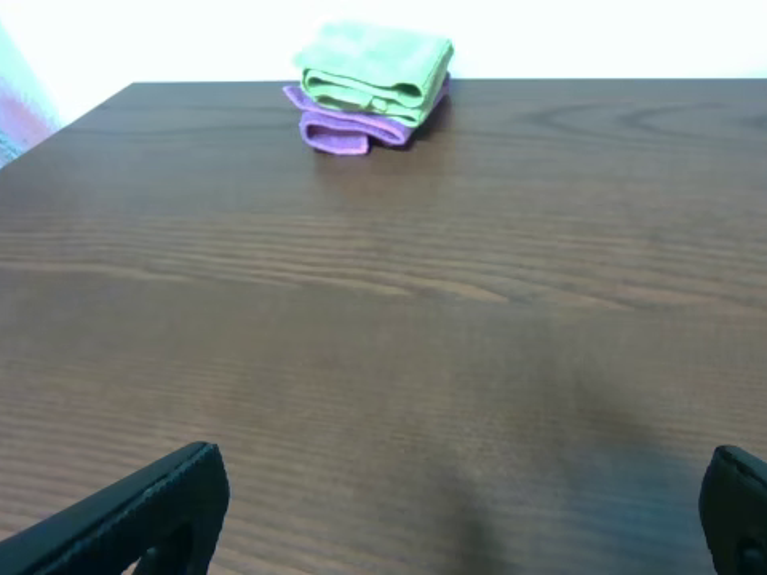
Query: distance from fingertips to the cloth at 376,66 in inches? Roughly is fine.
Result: 17 inches
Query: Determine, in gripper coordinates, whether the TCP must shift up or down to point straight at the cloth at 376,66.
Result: up
